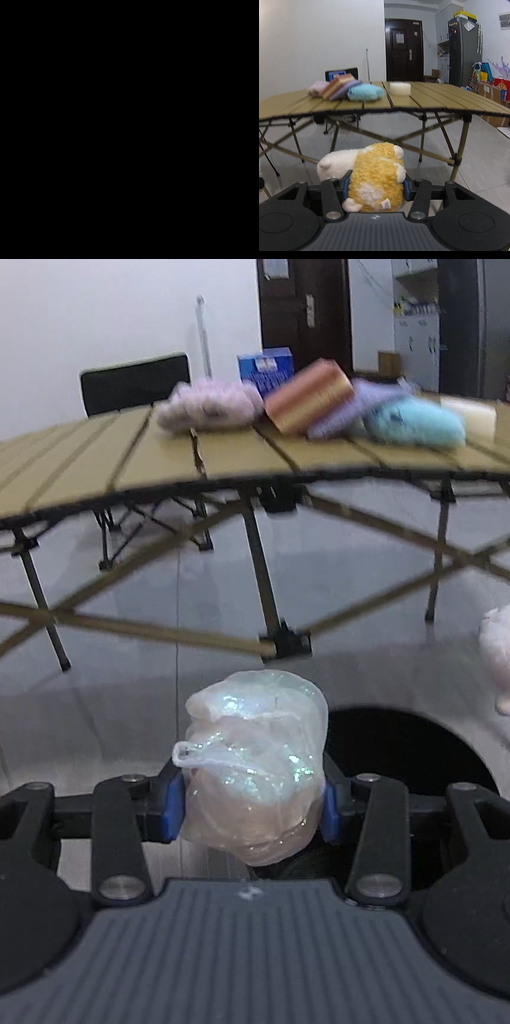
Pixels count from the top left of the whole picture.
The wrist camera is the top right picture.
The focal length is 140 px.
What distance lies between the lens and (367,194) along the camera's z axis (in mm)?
94

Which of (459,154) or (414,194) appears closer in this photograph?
(414,194)

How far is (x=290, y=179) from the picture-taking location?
0.716 meters

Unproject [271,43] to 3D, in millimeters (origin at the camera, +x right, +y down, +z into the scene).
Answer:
(-1792, -1409, 1486)

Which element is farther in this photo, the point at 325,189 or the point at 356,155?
the point at 356,155

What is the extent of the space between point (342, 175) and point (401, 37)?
4460mm

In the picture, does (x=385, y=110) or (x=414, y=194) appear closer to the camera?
(x=414, y=194)

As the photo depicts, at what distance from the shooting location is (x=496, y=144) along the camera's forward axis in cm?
107.7

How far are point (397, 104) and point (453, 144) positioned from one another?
101.0 cm

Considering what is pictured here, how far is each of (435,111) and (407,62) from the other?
4163mm

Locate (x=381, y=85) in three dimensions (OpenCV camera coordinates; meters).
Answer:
(-0.012, -0.169, 0.599)

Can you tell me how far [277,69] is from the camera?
1686mm

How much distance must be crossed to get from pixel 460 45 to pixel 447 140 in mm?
2644

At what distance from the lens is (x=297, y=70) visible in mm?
1743

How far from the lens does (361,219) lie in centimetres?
5.0

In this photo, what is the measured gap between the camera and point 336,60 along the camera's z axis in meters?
1.760

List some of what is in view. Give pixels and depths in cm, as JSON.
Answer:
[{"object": "glossy grey tiled floor", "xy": [491, 154], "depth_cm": 93.7}, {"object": "plush toy", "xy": [374, 173], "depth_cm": 10.5}]

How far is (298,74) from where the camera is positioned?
177.0cm
